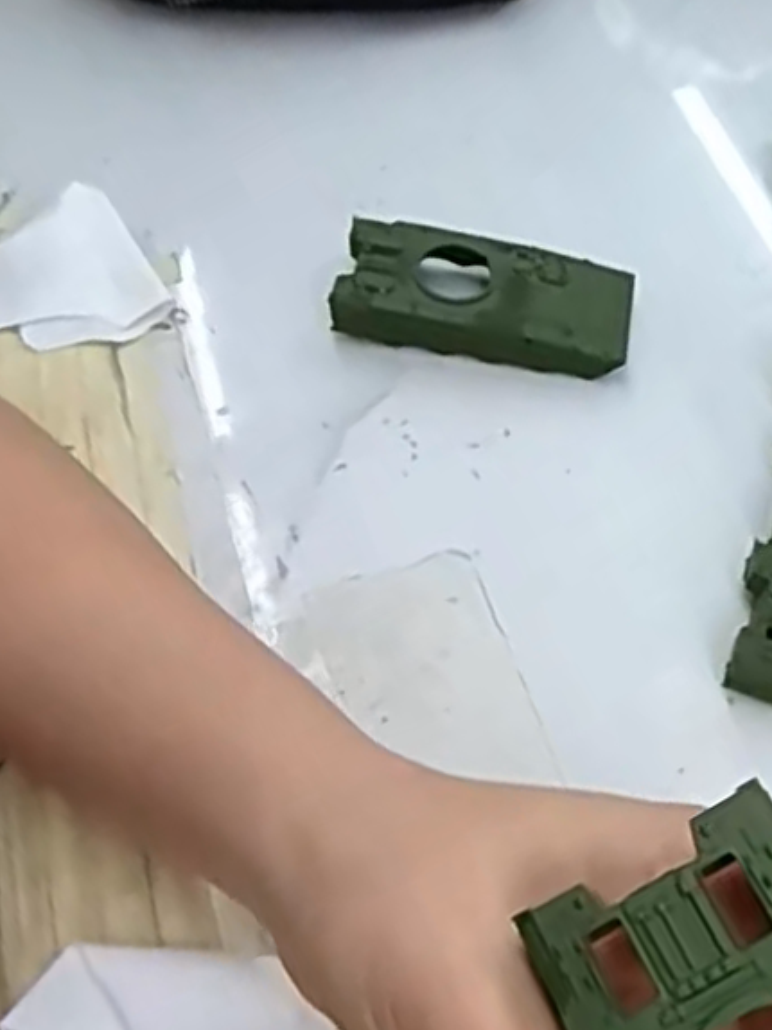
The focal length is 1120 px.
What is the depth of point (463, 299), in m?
0.391
